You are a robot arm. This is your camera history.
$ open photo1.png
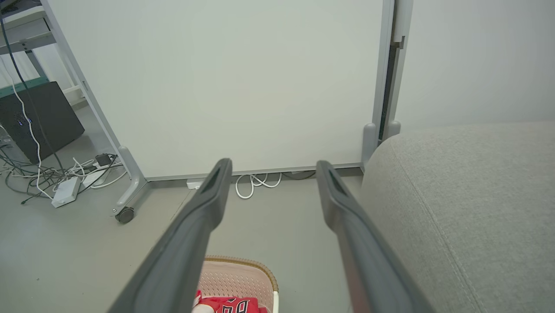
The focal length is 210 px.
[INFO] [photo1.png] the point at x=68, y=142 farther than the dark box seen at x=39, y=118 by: 248 mm.
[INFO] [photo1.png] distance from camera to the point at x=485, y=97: 630 mm.
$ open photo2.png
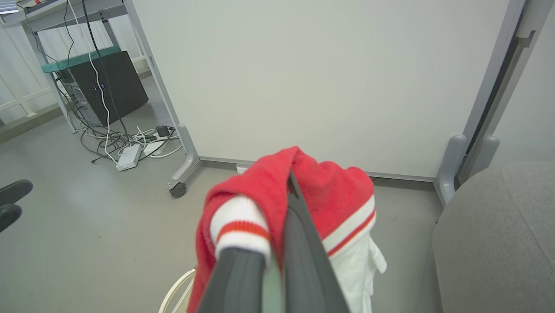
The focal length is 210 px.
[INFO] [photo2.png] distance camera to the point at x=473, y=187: 364 mm.
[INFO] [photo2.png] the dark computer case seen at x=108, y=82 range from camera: 1606 mm.
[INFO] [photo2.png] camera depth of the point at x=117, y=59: 1676 mm.
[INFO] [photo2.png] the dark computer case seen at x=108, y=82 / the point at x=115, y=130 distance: 390 mm.
